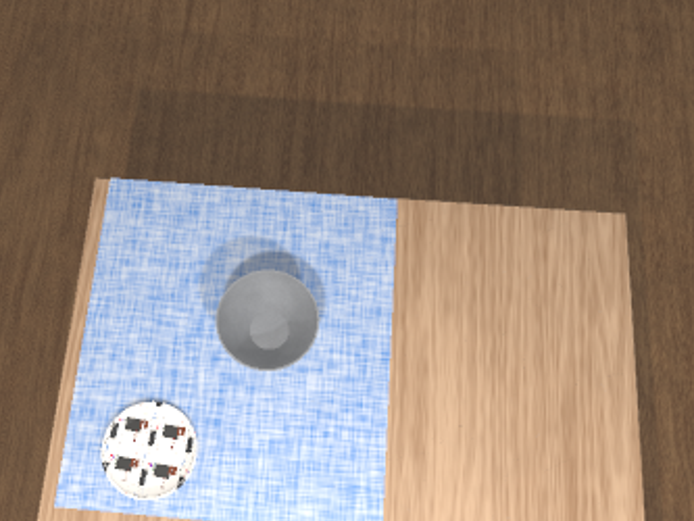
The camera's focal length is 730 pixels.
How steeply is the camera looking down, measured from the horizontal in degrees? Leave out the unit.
72

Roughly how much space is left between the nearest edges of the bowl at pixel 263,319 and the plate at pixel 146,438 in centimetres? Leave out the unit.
11.3

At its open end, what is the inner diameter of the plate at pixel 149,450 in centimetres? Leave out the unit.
12.3

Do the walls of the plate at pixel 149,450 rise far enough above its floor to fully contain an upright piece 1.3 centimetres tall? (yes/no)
no

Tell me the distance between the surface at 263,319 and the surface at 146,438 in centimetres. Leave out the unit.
22.9

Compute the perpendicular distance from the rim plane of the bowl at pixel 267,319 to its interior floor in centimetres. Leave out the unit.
6.6

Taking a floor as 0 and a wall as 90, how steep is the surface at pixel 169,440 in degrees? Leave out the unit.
0

